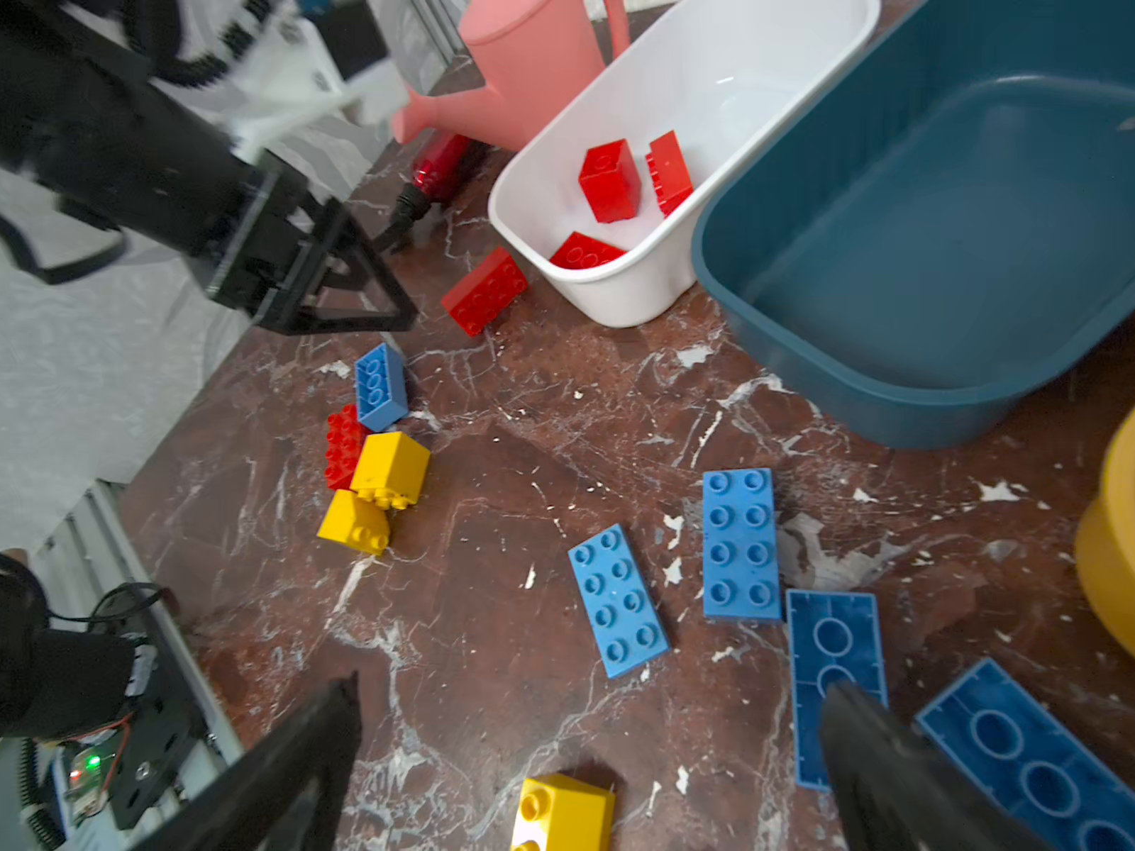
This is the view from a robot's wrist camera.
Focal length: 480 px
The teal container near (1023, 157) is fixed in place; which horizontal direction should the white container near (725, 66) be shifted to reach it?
right
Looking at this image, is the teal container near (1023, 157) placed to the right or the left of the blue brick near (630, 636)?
right
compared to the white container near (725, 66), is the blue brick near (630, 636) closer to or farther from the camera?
closer
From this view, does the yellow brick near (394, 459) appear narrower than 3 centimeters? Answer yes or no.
no
